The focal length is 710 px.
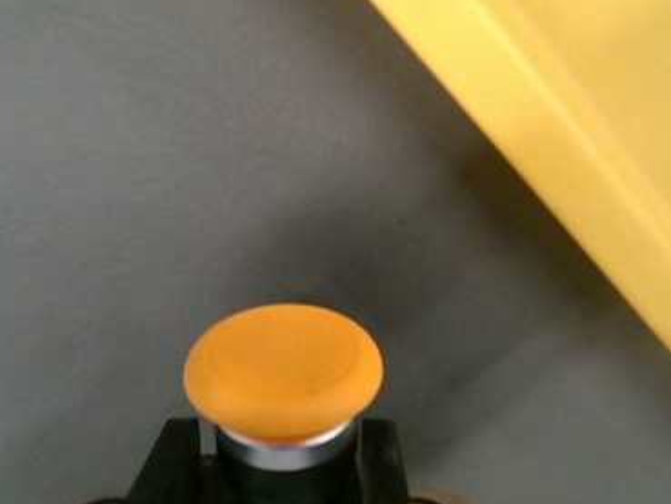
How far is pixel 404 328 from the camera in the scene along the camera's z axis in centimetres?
18.8

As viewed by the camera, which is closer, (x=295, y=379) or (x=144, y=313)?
(x=295, y=379)

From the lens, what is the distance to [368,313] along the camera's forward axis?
18.5 cm

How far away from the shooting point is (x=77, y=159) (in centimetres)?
16.0

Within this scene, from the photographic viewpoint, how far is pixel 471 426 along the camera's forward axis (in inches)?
8.00

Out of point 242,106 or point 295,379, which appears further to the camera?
point 242,106

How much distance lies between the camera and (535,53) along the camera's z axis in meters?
0.136

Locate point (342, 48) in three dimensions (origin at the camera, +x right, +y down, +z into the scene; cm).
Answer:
(0.2, -4.6, 15.8)

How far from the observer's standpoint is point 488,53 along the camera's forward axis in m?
0.133

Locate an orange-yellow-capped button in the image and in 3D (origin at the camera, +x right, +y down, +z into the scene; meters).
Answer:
[284, 372], at (-0.010, 0.024, 0.140)

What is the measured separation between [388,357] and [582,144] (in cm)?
7.7

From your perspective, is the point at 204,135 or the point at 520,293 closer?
the point at 204,135

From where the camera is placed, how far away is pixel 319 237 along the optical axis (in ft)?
0.575

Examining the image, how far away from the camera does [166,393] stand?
0.188 metres

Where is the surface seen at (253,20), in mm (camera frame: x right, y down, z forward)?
(-18, -51, 153)

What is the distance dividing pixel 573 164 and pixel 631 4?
0.045 meters

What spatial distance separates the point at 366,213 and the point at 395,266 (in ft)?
0.054

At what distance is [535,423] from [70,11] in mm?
163
